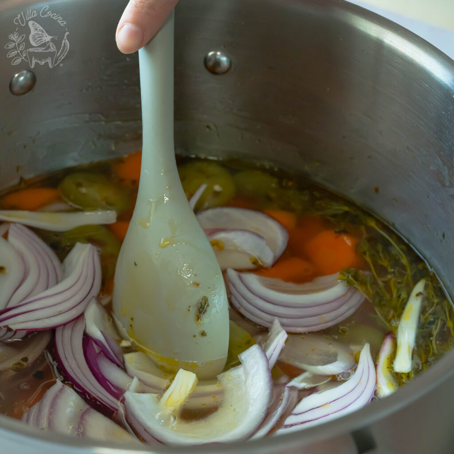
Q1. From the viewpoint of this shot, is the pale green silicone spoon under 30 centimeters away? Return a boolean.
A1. false

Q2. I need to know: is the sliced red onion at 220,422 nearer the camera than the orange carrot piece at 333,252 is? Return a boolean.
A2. true

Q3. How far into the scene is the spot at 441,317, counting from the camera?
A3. 47.3 centimeters

